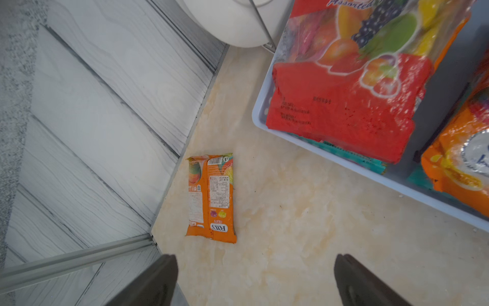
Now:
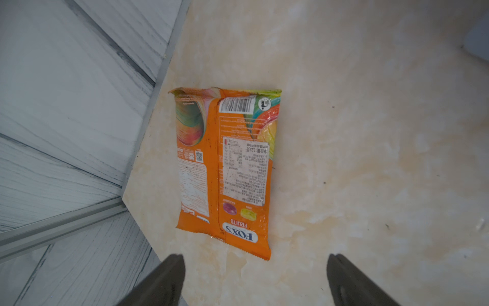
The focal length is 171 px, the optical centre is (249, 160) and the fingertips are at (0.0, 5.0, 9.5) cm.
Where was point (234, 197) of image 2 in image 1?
[215, 206]
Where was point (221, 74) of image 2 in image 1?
[210, 149]
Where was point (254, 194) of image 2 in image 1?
[224, 202]
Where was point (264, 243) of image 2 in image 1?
[231, 230]
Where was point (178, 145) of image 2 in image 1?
[189, 184]
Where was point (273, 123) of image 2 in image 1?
[230, 167]
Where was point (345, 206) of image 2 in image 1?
[264, 201]
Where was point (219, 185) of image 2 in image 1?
[208, 202]
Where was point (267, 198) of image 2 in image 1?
[231, 204]
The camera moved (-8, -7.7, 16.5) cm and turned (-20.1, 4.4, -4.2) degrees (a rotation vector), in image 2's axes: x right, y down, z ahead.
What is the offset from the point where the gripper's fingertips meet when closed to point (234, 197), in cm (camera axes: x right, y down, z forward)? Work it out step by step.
Match in image 1: (215, 206)
Lens distortion: small
Corrected for the turn = (215, 206) rotated by (20.1, -4.4, 4.2) degrees = (201, 142)
Shift in y = 142 − 197 = -55 px
Pixels from centre = 142 − 160 = -18 px
Depth = (focal length × move down − pixels from centre × move ahead) ÷ shift = (171 × (-7.7) − (-18) × 16.5) ÷ (-55) = (-1316.7 − (-297)) ÷ (-55) = -1019.7 ÷ (-55) = 18.5 cm
Right of the camera ≈ -1.7 cm
Down from the camera ≈ 3.7 cm
Offset = (right, down, depth) − fingertips = (-1.7, 3.7, 18.5) − (0.0, 5.0, 9.5) = (-1.7, -1.3, 9.0) cm
Is that point where the fingertips would close? no
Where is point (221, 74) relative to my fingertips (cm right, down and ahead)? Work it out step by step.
Match in image 1: (210, 149)
Lens distortion: small
Corrected for the turn = (210, 149) rotated by (20.1, -4.4, 4.2) degrees = (195, 80)
Shift in x = 195 − 221 = -26 px
Pixels from centre = 195 − 249 = -54 px
Depth = (focal length × move right − pixels from centre × move ahead) ÷ shift = (171 × (-8) − (-54) × 16.5) ÷ (-26) = (-1368 − (-891)) ÷ (-26) = -477 ÷ (-26) = 18.3 cm
Right of the camera ≈ -3.0 cm
Down from the camera ≈ -8.7 cm
Offset = (right, down, depth) − fingertips = (-3.0, -8.7, 18.3) − (0.0, 5.0, 9.5) = (-3.0, -13.7, 8.8) cm
Is that point where the fingertips would close? no
